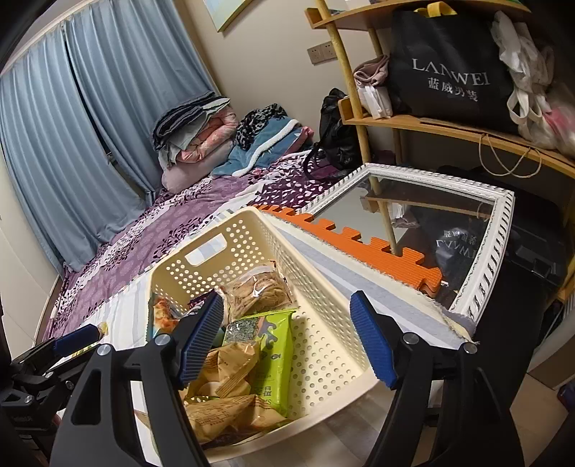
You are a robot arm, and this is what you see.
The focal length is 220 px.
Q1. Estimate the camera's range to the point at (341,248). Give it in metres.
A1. 0.336 m

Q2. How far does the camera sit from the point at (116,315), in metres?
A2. 0.436 m

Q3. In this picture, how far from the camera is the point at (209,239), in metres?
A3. 0.317 m

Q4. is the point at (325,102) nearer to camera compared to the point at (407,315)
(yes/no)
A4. no

